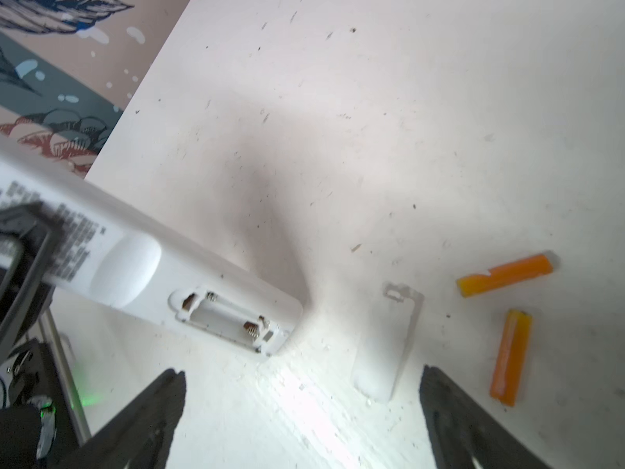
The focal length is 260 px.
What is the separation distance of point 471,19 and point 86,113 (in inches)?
21.33

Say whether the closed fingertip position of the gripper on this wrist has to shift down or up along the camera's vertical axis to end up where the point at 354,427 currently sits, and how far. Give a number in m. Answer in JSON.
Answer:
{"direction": "down", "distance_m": 0.060}

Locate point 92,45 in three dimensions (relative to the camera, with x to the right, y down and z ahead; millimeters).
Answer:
(-341, -273, 390)

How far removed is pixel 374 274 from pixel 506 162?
102mm

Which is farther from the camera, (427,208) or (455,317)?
(427,208)

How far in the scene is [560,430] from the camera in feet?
0.420

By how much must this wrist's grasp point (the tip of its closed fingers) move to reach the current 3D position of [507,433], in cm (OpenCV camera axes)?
(5.3, -0.3, -2.7)

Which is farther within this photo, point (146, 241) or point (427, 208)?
point (427, 208)

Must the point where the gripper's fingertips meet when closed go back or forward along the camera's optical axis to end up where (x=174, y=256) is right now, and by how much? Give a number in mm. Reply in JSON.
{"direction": "forward", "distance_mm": 36}

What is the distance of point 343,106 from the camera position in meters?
0.225

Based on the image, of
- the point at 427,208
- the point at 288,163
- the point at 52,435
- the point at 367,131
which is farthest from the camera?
the point at 52,435

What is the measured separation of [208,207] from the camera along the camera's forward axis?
0.263 meters

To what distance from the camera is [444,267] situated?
0.164 m

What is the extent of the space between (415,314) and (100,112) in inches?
21.95

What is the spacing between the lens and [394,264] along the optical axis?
0.176 m

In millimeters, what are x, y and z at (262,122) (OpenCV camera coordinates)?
(-50, -105, 261)

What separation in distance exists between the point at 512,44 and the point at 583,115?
6.5 centimetres

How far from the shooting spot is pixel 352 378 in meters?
0.169

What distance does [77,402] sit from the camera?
0.273 meters

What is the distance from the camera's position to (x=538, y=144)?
0.160 metres

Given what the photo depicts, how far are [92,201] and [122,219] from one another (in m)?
0.013

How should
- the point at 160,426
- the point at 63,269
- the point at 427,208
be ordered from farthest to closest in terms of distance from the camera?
the point at 427,208 → the point at 63,269 → the point at 160,426

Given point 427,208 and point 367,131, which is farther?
point 367,131

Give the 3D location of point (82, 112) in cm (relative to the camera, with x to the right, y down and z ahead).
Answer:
(-37.9, -18.8, 41.5)

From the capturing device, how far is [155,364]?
0.791 ft

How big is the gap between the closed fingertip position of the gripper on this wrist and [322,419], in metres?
0.098

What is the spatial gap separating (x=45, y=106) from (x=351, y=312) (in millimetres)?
529
